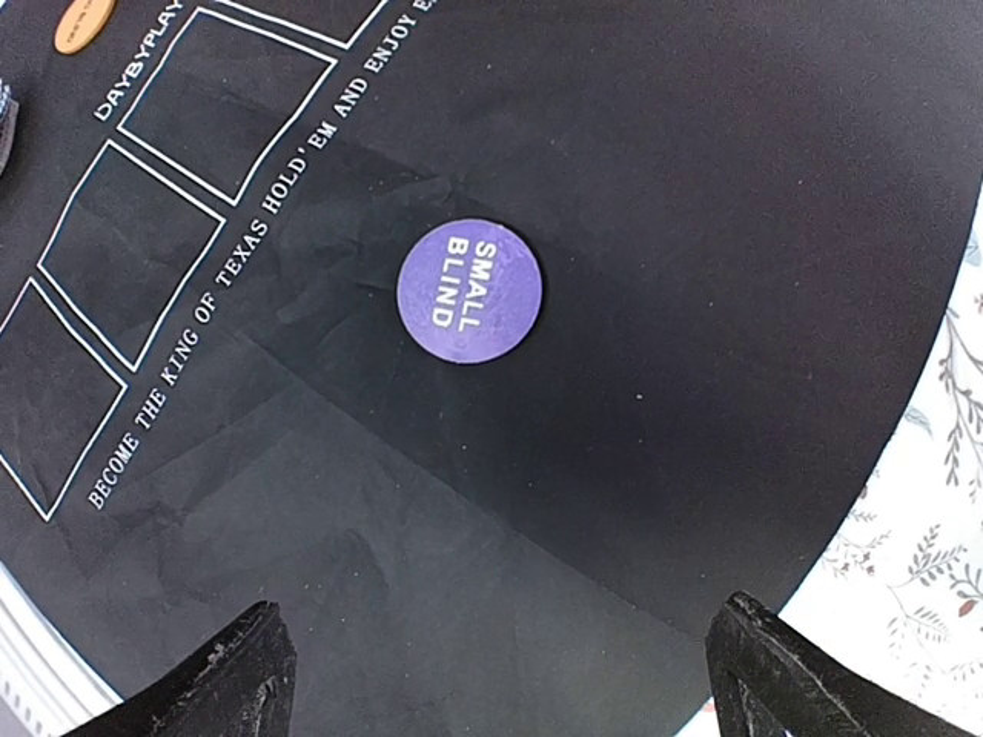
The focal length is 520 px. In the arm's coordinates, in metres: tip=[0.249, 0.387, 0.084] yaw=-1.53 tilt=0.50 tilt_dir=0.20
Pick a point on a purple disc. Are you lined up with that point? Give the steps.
Purple disc: pixel (469, 292)
Where the gripper would land: (519, 538)
Error right in the image ≈ -0.015 m
Error up in the image ≈ 0.081 m
Image right, in the arm's axes = (cos(yaw), sin(yaw)) = (cos(-1.53), sin(-1.53)) = (0.041, -0.999)
Image up, in the arm's axes = (-sin(yaw), cos(yaw)) = (0.999, 0.041)
Move = error right · image right + error up · image up = -0.015 · (0.041, -0.999) + 0.081 · (0.999, 0.041) = (0.080, 0.018) m
New position = tip + move = (0.249, 0.387) + (0.080, 0.018) = (0.329, 0.405) m
Length of the move = √(0.080² + 0.018²) = 0.082 m
Lined up (within 0.02 m)? 0.082 ≥ 0.02, so no
